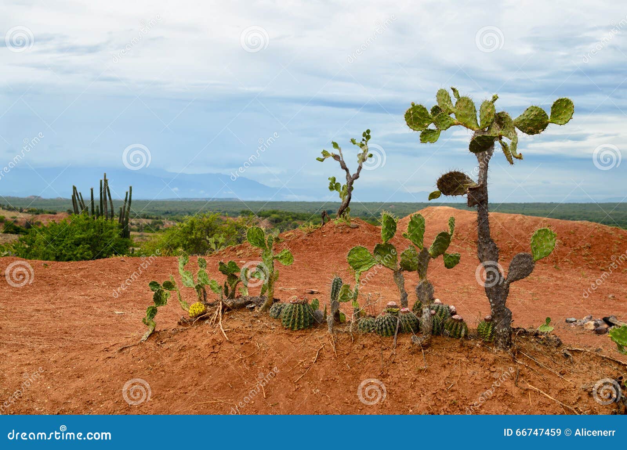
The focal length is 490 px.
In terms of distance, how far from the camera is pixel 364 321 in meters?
5.63

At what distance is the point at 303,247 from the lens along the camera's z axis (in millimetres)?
15000

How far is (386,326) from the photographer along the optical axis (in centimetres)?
550

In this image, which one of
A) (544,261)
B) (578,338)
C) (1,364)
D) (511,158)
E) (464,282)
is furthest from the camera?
(544,261)

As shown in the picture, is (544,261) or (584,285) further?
(544,261)

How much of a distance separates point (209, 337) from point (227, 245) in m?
11.5

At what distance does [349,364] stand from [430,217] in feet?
62.2

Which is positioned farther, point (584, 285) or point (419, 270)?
point (584, 285)

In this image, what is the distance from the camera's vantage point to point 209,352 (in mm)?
5520

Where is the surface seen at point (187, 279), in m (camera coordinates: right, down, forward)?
(-1.71, 0.74, 6.68)

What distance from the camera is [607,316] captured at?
938 centimetres

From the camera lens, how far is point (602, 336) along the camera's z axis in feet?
26.8

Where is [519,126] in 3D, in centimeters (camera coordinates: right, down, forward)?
(206, -98, 492)

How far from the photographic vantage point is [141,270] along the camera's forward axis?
482 inches

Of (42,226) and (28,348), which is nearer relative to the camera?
(28,348)

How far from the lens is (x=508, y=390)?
473cm

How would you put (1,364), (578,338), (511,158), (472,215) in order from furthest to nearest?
1. (472,215)
2. (578,338)
3. (1,364)
4. (511,158)

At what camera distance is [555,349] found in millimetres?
5496

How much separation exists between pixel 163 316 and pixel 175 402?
3843 millimetres

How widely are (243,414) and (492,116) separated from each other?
3796 millimetres

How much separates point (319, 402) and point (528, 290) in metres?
9.02

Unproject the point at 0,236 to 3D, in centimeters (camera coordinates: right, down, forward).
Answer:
(-1863, 66, 2930)

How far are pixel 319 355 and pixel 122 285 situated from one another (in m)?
7.38
